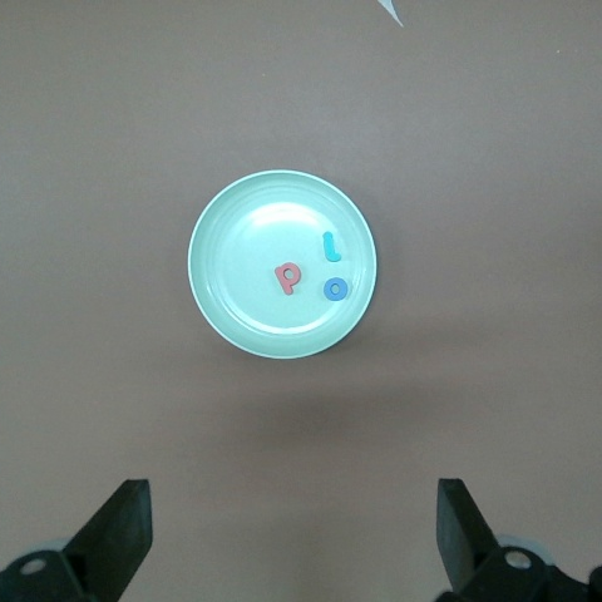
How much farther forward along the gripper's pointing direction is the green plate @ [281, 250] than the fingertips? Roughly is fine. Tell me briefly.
37 centimetres more.
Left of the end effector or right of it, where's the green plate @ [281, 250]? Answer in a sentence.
The answer is left.
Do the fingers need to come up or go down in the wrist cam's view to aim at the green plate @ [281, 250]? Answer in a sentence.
Go up.
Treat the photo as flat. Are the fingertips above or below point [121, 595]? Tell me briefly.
The fingertips appear above point [121, 595] in the photo.
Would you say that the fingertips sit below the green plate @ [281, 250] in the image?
Yes.
